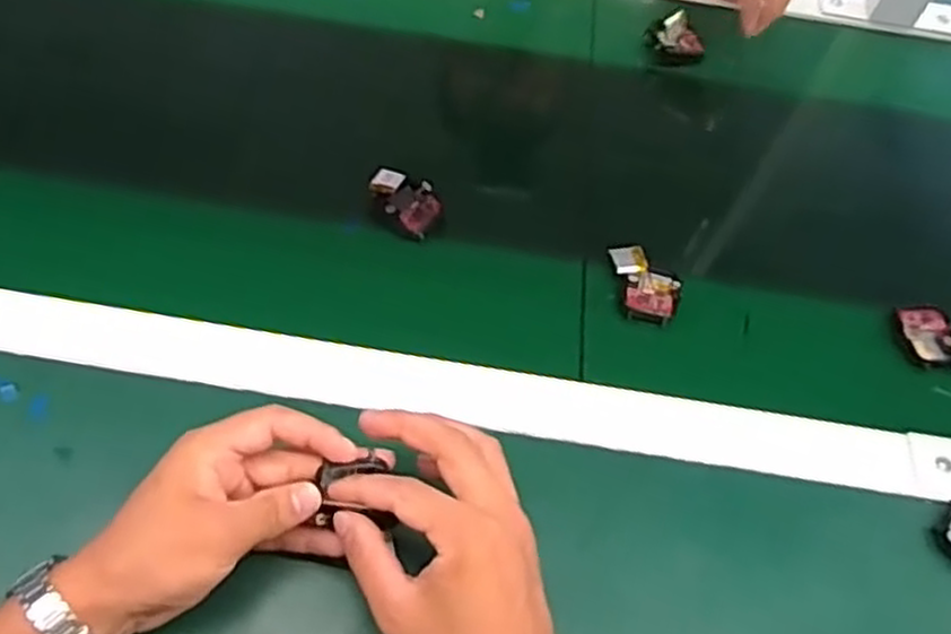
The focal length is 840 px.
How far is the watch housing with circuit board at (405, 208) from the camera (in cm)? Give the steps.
Opposite edges: (367, 185), (441, 218)
Actual span ~ 5.6 cm
Apparent span = sqrt((441 - 367)**2 + (218 - 185)**2) = 81 px
Depth = focal length * actual span / apparent span = 840 * 5.6 / 81 = 58.1 cm
